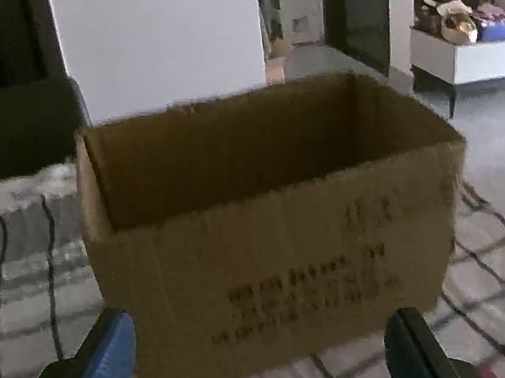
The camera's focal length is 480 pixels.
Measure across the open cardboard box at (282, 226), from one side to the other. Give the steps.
Physical size ~ 20.4 cm
Edges: (249, 91), (315, 355)
Apparent size = sqrt((315 - 249)**2 + (355 - 91)**2) = 272 px
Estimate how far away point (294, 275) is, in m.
0.279
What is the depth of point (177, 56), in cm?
137.2
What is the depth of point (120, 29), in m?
1.274
